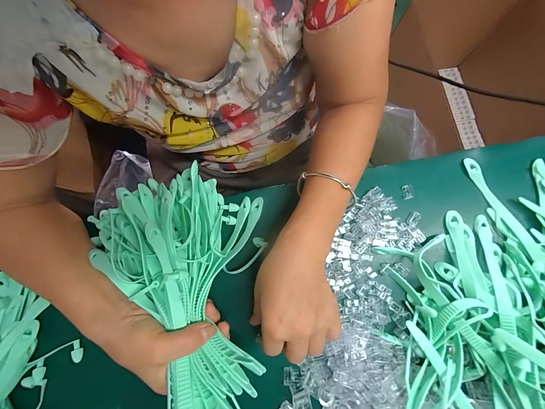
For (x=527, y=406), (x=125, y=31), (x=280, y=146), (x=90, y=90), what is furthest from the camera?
(x=280, y=146)

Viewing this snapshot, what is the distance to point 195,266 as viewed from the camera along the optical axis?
0.855 ft

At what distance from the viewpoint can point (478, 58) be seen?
871 millimetres

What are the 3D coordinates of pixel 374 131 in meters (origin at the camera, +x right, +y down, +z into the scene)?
(0.116, -0.083, 0.280)

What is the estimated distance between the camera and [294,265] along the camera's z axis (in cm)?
22.6

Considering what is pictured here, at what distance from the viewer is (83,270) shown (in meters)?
0.254

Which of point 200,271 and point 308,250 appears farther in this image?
point 200,271

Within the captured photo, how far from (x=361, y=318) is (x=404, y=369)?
6.3 cm

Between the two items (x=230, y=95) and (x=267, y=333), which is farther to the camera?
(x=230, y=95)

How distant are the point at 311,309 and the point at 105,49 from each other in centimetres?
27.8

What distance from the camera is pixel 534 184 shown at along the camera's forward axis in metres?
0.317

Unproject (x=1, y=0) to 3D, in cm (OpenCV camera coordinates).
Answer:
(-16.5, -12.4, 14.9)

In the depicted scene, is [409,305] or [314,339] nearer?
[314,339]

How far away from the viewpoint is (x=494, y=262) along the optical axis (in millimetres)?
291

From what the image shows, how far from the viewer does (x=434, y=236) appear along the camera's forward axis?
30.1 cm

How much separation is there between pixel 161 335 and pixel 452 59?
1291mm

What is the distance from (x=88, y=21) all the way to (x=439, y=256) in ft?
1.359

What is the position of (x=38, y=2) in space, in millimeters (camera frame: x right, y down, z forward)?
(-150, -129, 157)

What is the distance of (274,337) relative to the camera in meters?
0.215

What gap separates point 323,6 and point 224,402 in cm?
33.6

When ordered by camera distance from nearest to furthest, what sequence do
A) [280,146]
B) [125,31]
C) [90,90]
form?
[125,31]
[90,90]
[280,146]

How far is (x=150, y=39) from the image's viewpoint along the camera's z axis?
0.195 metres

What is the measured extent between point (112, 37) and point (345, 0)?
0.594 ft
